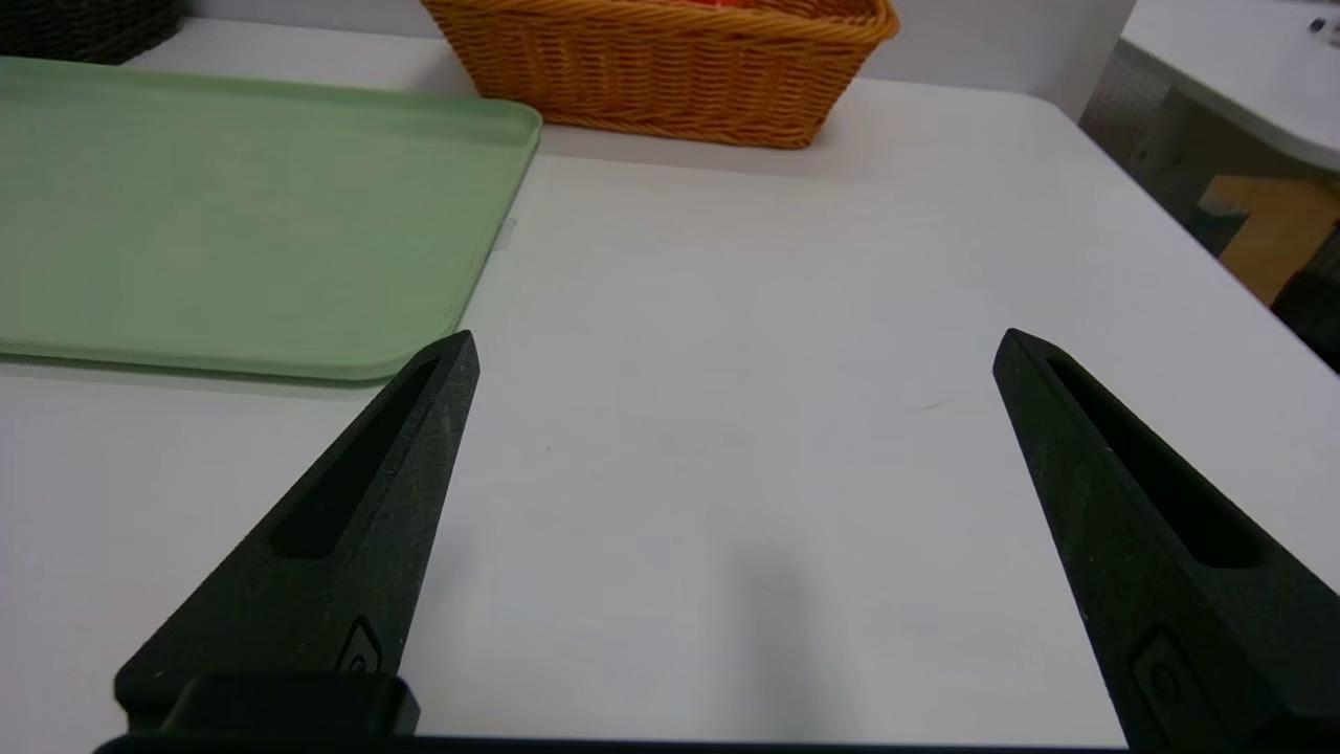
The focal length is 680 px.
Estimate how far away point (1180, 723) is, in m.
0.071
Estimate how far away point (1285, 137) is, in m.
0.582
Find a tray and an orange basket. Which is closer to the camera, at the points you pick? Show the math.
Tray: pixel (230, 208), depth ~ 34.1 cm
Orange basket: pixel (670, 67), depth ~ 40.9 cm
Compare the depths: 34.1 < 40.9
Closer to the camera: tray
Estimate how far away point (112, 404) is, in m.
0.244
